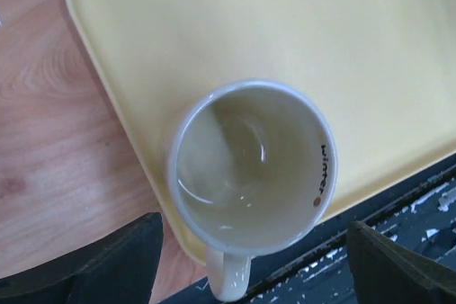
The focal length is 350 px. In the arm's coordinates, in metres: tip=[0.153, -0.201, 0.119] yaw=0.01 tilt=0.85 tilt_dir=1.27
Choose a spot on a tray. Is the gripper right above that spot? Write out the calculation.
Tray: at (391, 45)
Where the gripper would land: (207, 197)
Gap right in the image: about 0.152 m
Gap up in the image: about 0.122 m
Image right, in the arm's axes = (cos(yaw), sin(yaw)) = (cos(0.01), sin(0.01)) = (1.000, 0.010)
Image up, in the arm's axes = (-sin(yaw), cos(yaw)) = (-0.010, 1.000)
Move = gap right * image right + gap up * image up = 0.152 * (1.000, 0.010) + 0.122 * (-0.010, 1.000) = (0.151, 0.124) m
New position = tip + move = (0.153, -0.201) + (0.151, 0.124) = (0.304, -0.077) m
Length of the move = sqrt(0.151^2 + 0.124^2) = 0.195 m
Lined up (within 0.02 m)? 0.195 >= 0.02, so no
